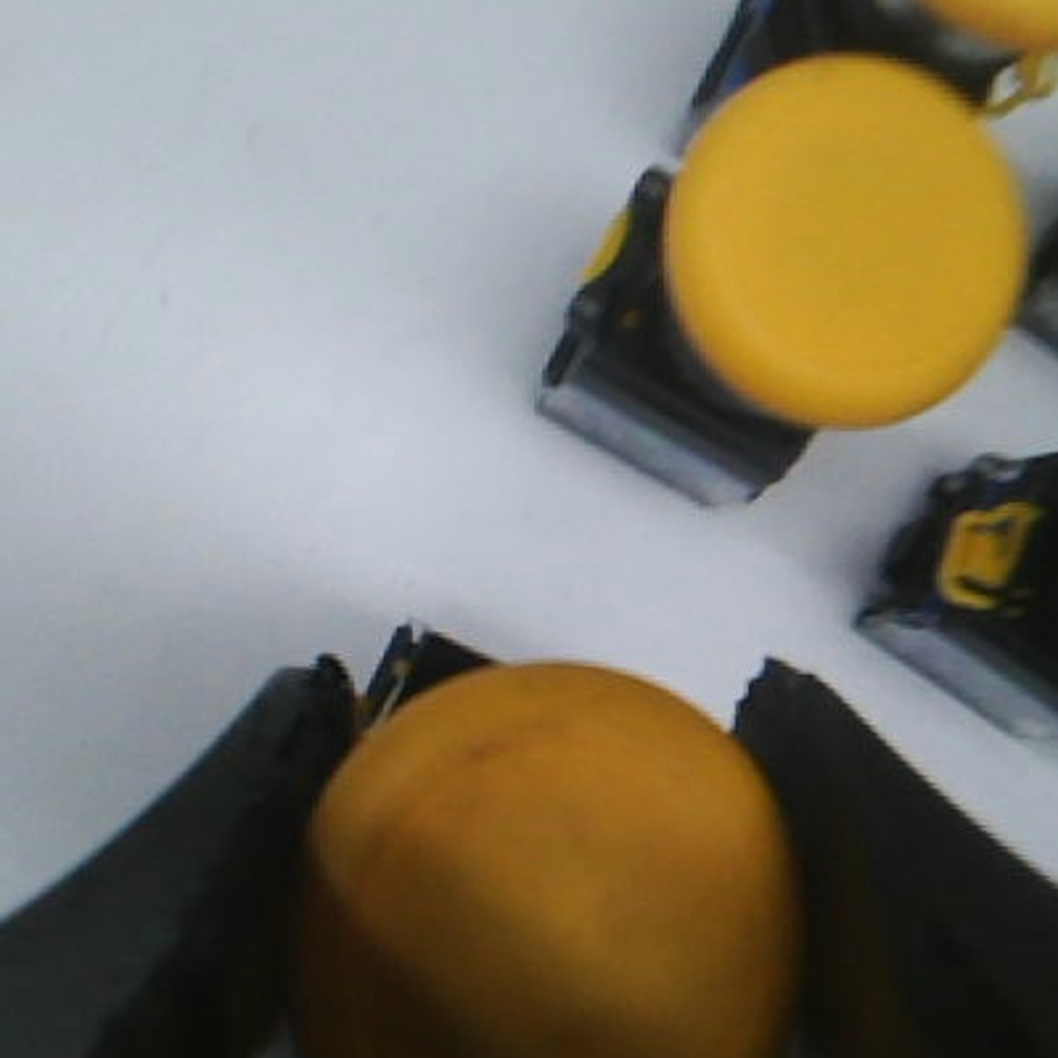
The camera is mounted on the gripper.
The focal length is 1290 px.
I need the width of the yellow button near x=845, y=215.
3.8 centimeters.

